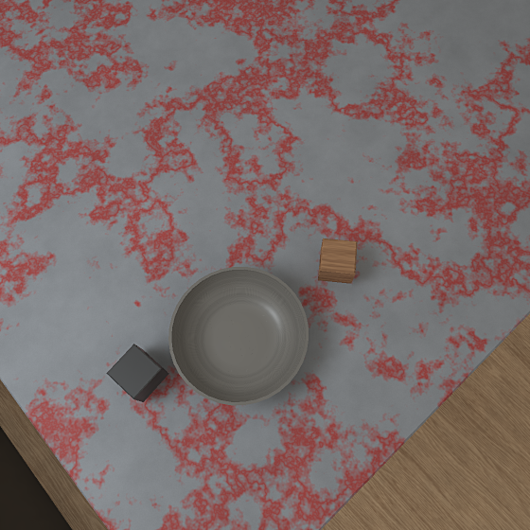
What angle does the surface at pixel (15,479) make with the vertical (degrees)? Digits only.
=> 0
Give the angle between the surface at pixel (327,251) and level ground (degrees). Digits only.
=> 2
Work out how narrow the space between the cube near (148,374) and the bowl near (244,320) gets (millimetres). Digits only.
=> 12
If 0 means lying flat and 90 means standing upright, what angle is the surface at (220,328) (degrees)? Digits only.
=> 0
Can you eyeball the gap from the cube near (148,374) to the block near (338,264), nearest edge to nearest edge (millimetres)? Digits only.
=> 183
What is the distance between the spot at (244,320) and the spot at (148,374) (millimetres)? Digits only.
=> 112
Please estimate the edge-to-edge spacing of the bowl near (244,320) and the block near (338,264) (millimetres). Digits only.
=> 34
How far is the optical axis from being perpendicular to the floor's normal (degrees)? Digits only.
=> 71
